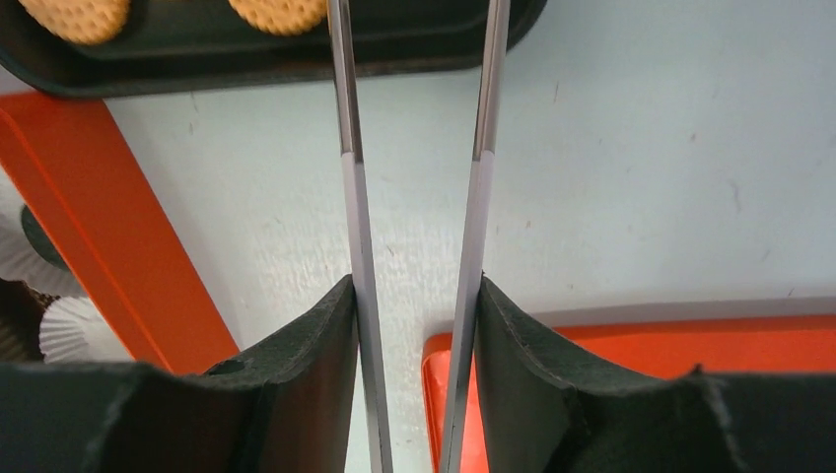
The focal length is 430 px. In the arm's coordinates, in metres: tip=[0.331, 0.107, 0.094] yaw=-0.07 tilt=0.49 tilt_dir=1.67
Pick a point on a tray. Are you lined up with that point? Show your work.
Tray: pixel (186, 46)
Spot straight below the gripper: (431, 207)
Gap right in the image ≈ -0.114 m
Gap up in the image ≈ 0.078 m
Image right, in the arm's axes = (cos(yaw), sin(yaw)) = (cos(-0.07), sin(-0.07)) = (0.998, -0.070)
Image up, in the arm's axes = (-sin(yaw), cos(yaw)) = (0.070, 0.998)
Move = gap right × image right + gap up × image up = -0.114 × (0.998, -0.070) + 0.078 × (0.070, 0.998) = (-0.108, 0.086) m
Target = tip + move = (0.331, 0.107) + (-0.108, 0.086) = (0.223, 0.193) m
Distance to move = √((-0.108)² + 0.086²) = 0.138 m
Lined up (within 0.02 m)? 0.138 ≥ 0.02, so no
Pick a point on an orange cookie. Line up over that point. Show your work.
Orange cookie: pixel (85, 22)
Spot straight below the gripper: (431, 207)
Gap right in the image ≈ -0.151 m
Gap up in the image ≈ 0.088 m
Image right, in the arm's axes = (cos(yaw), sin(yaw)) = (cos(-0.07), sin(-0.07)) = (0.998, -0.070)
Image up, in the arm's axes = (-sin(yaw), cos(yaw)) = (0.070, 0.998)
Move = gap right × image right + gap up × image up = -0.151 × (0.998, -0.070) + 0.088 × (0.070, 0.998) = (-0.145, 0.098) m
Target = tip + move = (0.331, 0.107) + (-0.145, 0.098) = (0.186, 0.205) m
Distance to move = √((-0.145)² + 0.098²) = 0.175 m
Already lined up (within 0.02 m)? 0.175 ≥ 0.02, so no
